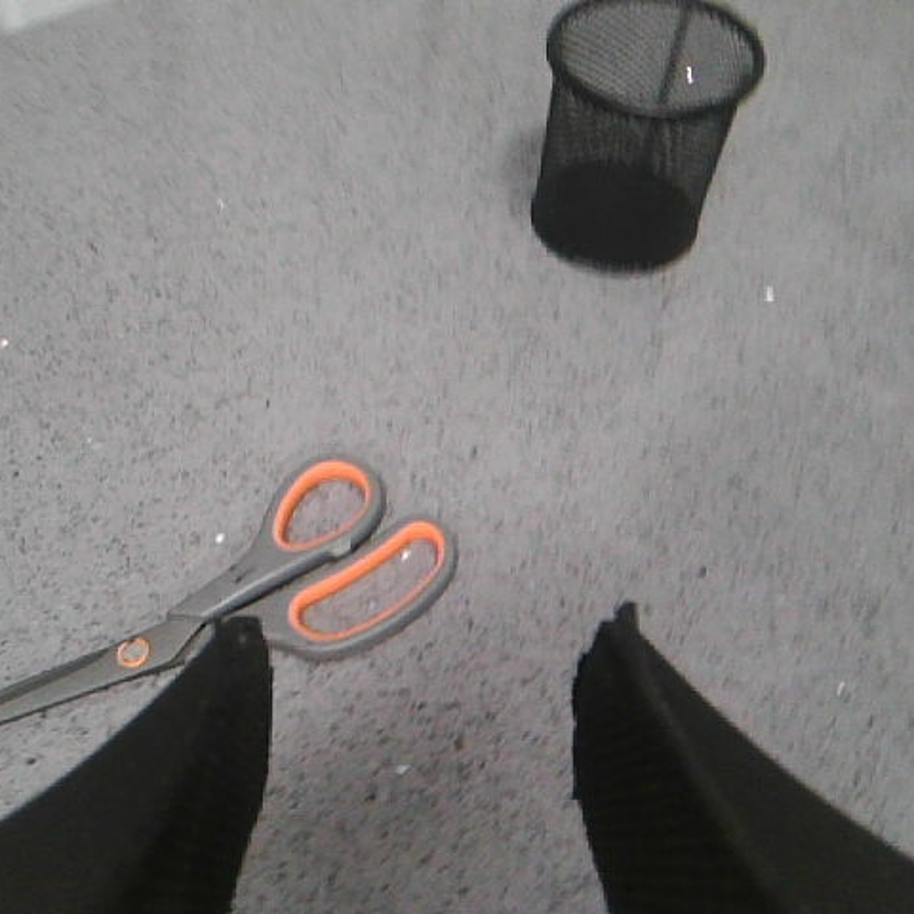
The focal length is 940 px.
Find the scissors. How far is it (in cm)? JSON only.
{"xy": [267, 581], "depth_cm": 34.2}
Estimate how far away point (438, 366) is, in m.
0.411
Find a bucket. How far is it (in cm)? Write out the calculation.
Pixel: (638, 119)
Opposite edges: (546, 125), (725, 142)
Apparent span = √((725 - 546)² + (142 - 125)²) = 180 px
Physical span ≈ 7.5 cm
Depth = focal length · physical span / apparent span = 940 · 7.5 / 180 = 39.2 cm
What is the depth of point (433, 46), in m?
0.543
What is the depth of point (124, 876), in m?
0.063
